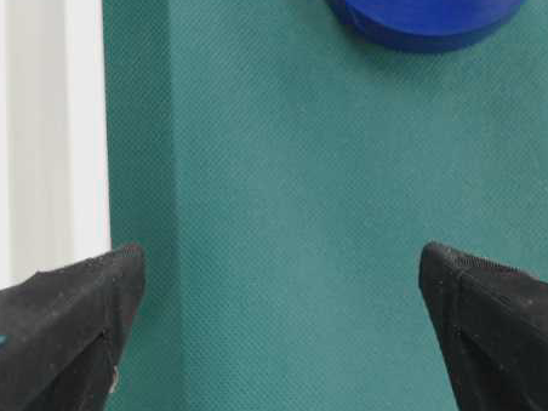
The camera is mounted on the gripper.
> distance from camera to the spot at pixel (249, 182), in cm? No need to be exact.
24
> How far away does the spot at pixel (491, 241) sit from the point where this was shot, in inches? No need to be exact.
9
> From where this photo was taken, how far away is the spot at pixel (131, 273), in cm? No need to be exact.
16
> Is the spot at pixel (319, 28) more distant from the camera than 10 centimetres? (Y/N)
Y.
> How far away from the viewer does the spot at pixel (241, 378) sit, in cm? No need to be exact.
23
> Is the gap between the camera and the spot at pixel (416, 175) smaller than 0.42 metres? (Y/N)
Y.
